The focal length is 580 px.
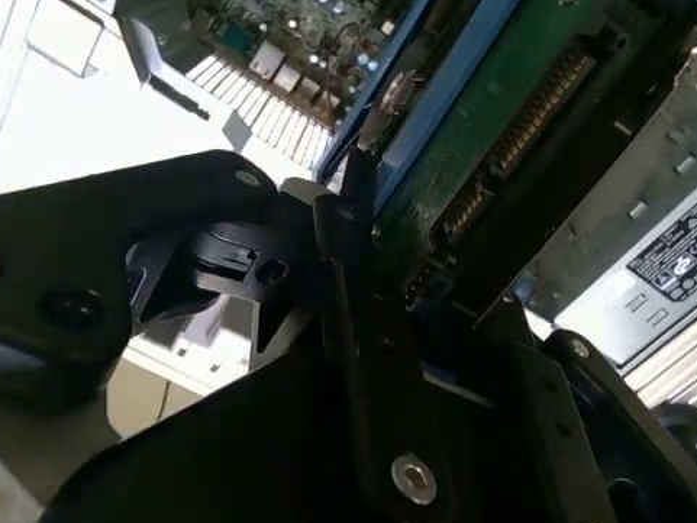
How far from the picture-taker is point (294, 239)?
110mm

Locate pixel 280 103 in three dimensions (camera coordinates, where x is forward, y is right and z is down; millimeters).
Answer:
(405, -48, -112)

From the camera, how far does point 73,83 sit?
1.551ft

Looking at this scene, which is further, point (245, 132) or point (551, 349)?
point (245, 132)

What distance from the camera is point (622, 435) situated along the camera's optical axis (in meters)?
0.103

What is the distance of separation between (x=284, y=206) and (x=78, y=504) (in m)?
0.069

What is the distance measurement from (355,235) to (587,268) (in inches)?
11.56

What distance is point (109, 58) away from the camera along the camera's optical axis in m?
0.297

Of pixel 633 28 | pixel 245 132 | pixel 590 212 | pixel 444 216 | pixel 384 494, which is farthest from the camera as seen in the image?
pixel 590 212

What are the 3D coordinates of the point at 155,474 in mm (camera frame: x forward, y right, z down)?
(64, -21, 23)

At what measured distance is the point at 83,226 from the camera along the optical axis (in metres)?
0.083

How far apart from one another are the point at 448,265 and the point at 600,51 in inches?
1.81

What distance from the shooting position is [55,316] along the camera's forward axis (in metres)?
0.070

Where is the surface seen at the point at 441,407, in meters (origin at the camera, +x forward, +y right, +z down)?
(0.093, 0.015, 0.023)

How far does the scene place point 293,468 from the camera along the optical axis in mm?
72

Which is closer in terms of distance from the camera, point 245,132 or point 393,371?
point 393,371

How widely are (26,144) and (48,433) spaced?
51.9 cm

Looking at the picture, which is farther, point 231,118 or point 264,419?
point 231,118

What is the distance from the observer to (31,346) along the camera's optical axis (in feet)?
0.214

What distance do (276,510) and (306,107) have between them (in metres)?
0.385

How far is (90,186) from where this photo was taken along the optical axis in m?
0.090

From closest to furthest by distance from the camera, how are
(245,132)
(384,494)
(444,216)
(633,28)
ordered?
(384,494)
(633,28)
(444,216)
(245,132)

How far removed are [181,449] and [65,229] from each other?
0.035 metres
